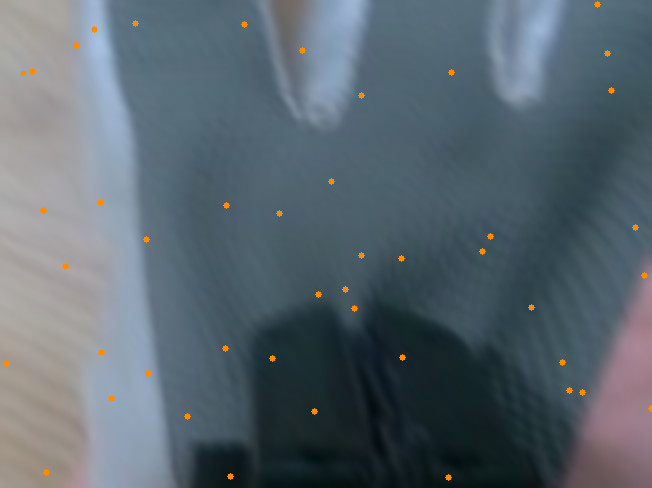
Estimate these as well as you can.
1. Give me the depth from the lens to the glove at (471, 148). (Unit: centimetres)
16.6 cm.
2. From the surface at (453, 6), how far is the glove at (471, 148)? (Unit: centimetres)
2.6 cm.
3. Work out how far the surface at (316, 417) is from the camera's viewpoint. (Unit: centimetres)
8.7 cm.
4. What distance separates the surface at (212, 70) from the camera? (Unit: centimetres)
15.9 cm.
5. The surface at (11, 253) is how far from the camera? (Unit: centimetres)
15.5 cm.
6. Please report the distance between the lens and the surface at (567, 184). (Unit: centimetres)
16.4 cm.
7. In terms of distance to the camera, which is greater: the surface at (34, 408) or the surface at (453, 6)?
The surface at (453, 6).
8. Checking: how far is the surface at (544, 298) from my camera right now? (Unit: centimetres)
14.1 cm.
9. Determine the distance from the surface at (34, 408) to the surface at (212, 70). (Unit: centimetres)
5.9 cm.
